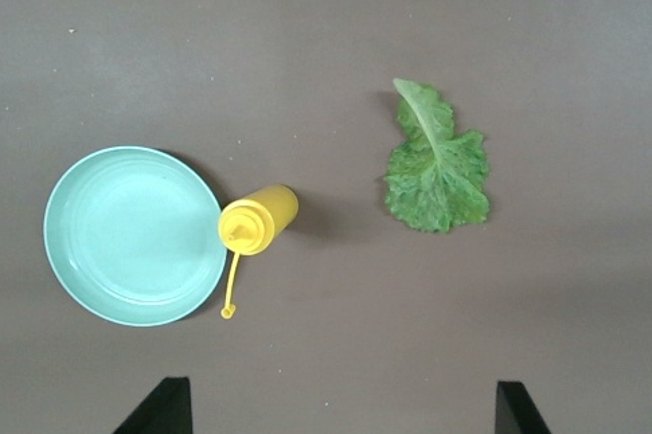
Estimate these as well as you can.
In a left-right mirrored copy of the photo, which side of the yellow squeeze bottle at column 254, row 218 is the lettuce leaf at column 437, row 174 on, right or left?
Left
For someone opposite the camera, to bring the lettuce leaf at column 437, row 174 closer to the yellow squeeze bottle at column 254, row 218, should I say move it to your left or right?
Right
